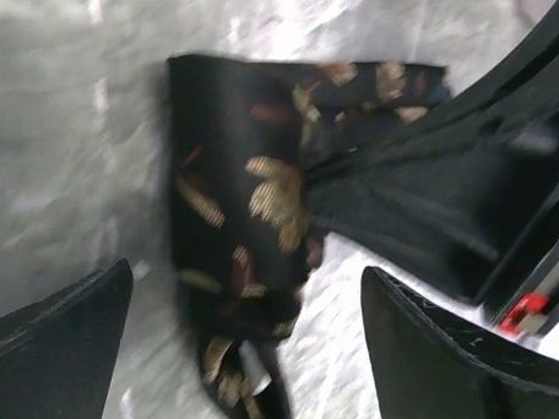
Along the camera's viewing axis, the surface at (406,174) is 16.1cm out.
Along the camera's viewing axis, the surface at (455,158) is 15.3cm out.
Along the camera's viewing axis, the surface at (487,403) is 6.5cm out.
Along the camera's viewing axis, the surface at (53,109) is 12.7cm out.
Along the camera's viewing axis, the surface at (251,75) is 13.2cm out.
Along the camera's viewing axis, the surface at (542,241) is 14.5cm out.
